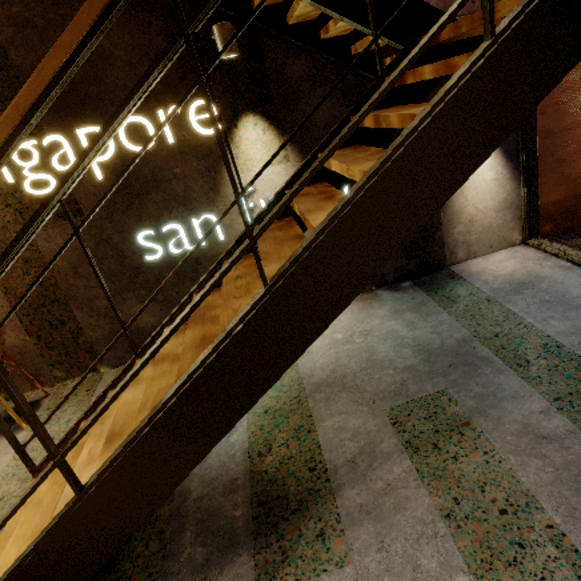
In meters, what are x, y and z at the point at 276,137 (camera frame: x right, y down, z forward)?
(-0.11, -1.47, 4.18)

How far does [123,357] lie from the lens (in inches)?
189

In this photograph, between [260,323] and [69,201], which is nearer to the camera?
[260,323]

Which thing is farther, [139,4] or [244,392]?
[139,4]

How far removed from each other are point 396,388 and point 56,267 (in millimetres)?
3411

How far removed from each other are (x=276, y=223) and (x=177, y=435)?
1383 millimetres

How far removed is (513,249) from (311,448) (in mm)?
3542

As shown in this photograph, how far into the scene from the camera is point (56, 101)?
3895 mm

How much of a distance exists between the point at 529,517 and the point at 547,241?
3607 mm

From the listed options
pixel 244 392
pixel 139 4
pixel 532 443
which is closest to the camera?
pixel 244 392

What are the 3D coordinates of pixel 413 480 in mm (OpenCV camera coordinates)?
(726, 1107, 2405)

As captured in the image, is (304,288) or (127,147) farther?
(127,147)

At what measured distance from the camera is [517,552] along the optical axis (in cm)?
188

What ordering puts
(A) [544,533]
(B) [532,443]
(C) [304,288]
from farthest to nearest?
(B) [532,443] > (A) [544,533] > (C) [304,288]

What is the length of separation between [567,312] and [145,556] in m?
3.57

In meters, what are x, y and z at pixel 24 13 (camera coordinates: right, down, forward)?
(-2.07, -2.19, 3.66)

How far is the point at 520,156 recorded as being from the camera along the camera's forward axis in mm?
4509

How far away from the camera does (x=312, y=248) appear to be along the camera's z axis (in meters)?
1.59

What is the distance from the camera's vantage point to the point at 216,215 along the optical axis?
172 inches

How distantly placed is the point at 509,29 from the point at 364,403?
247cm

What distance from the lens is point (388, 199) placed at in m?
1.55

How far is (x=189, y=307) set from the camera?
5.41 feet

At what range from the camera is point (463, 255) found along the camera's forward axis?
4.87 m
